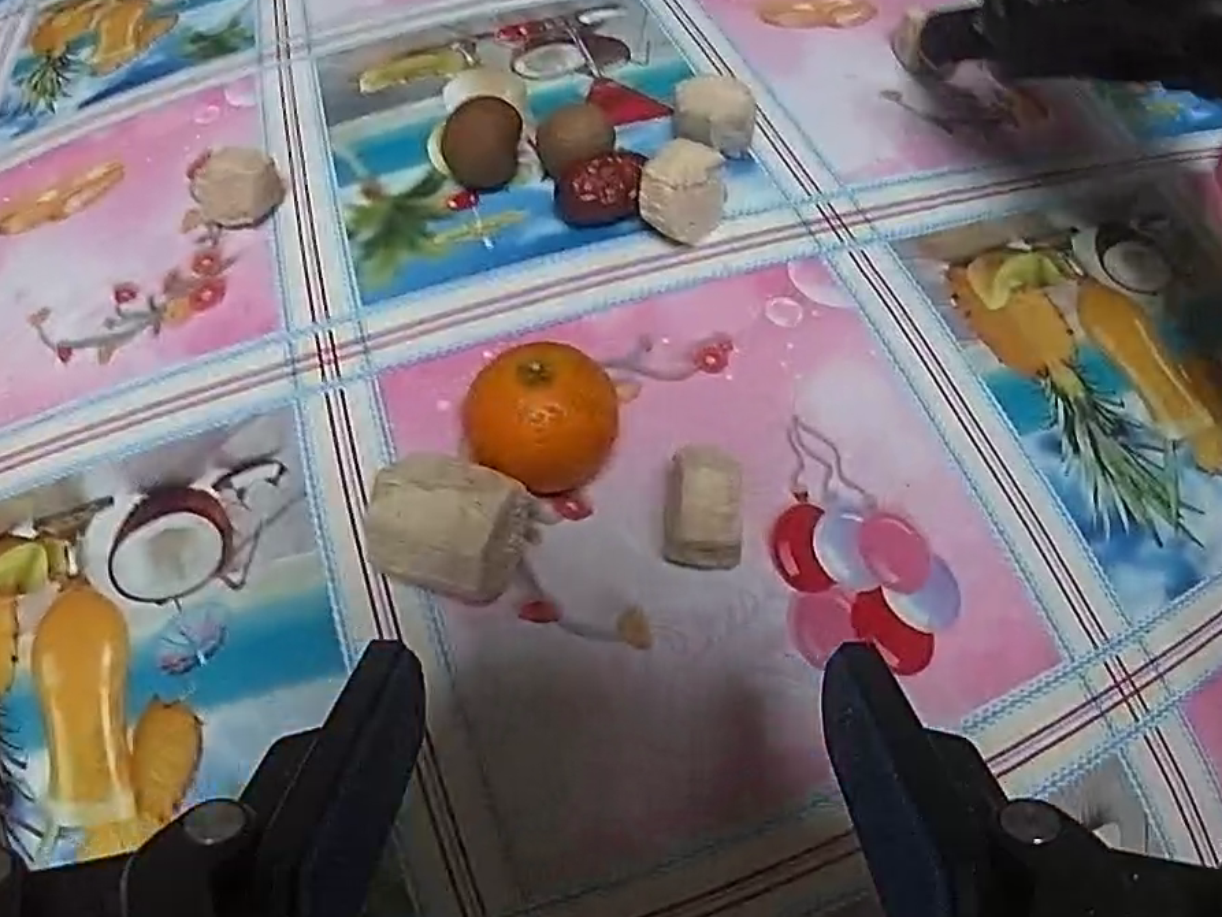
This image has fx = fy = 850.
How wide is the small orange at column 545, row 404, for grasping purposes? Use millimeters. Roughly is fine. 31 mm
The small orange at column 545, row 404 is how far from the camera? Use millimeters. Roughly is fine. 167 mm
